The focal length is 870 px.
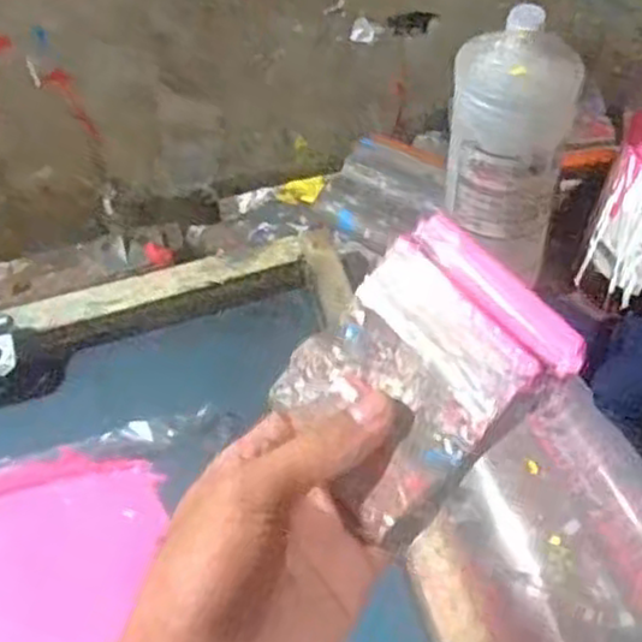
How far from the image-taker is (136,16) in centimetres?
65.4

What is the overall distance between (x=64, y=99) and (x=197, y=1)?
14.1 centimetres

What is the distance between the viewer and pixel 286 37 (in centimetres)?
70.7

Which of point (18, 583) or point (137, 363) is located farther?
point (137, 363)

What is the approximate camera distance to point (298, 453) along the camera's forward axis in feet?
0.94

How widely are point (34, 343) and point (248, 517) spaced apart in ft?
1.46

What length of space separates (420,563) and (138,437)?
22.8cm

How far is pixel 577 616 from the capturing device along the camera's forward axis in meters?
0.54

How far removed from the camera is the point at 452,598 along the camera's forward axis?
0.51 meters

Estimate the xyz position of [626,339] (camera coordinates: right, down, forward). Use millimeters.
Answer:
(215, 13, 601)

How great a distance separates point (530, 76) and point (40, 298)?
0.42 meters

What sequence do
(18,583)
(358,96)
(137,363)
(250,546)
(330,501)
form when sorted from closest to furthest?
(250,546) → (330,501) → (18,583) → (137,363) → (358,96)

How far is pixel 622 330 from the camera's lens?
1.984 ft

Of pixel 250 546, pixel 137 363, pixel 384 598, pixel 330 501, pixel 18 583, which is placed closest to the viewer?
pixel 250 546

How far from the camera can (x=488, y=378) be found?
0.28 metres

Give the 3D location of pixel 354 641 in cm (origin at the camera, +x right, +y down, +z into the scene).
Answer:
(2.1, 19.5, 53.9)

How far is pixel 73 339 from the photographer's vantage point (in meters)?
0.68

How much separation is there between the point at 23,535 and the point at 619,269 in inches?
18.39

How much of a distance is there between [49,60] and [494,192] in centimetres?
36.0

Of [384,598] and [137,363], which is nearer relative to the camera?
[384,598]

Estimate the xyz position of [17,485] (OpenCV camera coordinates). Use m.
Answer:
(-0.210, 0.113, 0.618)

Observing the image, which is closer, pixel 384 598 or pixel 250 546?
pixel 250 546

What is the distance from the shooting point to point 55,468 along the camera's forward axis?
62.6 centimetres
